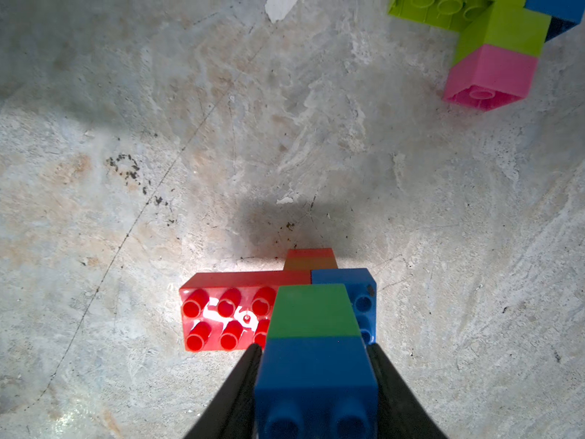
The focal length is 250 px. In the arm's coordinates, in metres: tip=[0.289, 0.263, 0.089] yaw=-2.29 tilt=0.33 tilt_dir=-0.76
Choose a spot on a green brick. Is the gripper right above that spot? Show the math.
Green brick: pixel (312, 311)
Spot straight below the gripper: (307, 274)
Gap right in the image ≈ 0.001 m
Gap up in the image ≈ 0.018 m, ignoring height (the point only appears below the landing spot because of the viewpoint)
Image right, in the arm's axes = (cos(yaw), sin(yaw)) = (cos(-2.29), sin(-2.29)) = (-0.659, -0.752)
Image up, in the arm's axes = (-sin(yaw), cos(yaw)) = (0.752, -0.659)
Move = gap right × image right + gap up × image up = 0.001 × (-0.659, -0.752) + 0.018 × (0.752, -0.659) = (0.013, -0.013) m
Goal = tip + move = (0.289, 0.263) + (0.013, -0.013) = (0.302, 0.250) m
Length of the move = √(0.013² + (-0.013)²) = 0.018 m
Lined up (within 0.02 m)? 0.018 < 0.02, so yes
